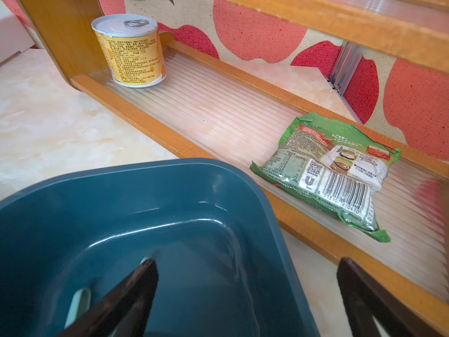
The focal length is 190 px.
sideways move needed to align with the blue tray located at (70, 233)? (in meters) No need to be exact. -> 0.13 m to the left
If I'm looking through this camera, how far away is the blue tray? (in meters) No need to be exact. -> 0.13 m
